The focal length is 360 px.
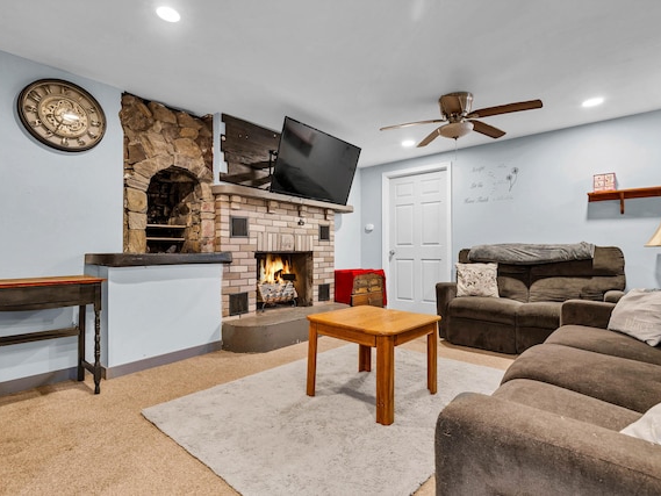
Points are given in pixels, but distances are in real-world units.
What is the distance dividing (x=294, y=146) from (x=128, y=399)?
253 centimetres

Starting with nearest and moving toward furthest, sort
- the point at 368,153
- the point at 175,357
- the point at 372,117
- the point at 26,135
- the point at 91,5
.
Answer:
the point at 91,5, the point at 26,135, the point at 175,357, the point at 372,117, the point at 368,153

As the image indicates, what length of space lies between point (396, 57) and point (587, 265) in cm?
270

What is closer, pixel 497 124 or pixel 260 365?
pixel 260 365

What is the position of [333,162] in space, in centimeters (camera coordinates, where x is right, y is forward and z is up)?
(4, 412, 99)

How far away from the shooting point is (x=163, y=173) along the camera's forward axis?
3726 mm

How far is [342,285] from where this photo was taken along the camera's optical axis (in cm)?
474

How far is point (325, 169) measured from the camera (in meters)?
4.10

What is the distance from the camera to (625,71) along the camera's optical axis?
2655 millimetres

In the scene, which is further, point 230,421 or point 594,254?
point 594,254

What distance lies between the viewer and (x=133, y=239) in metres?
3.15

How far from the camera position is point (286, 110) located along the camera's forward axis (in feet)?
11.5

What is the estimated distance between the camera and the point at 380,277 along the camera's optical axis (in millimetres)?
5144

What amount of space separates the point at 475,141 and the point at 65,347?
456 centimetres

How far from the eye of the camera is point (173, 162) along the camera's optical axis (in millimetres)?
3316

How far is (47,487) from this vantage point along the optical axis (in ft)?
4.82

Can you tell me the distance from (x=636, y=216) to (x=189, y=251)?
446 cm

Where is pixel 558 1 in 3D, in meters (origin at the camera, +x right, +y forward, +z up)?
(1.22, 1.89, 1.32)

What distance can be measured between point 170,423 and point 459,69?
300 cm

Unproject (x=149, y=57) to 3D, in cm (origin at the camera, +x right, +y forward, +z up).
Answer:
(-126, 252, 133)

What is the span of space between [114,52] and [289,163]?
5.49 ft

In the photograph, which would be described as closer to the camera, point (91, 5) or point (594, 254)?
point (91, 5)

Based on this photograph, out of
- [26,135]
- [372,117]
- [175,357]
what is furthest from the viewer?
[372,117]
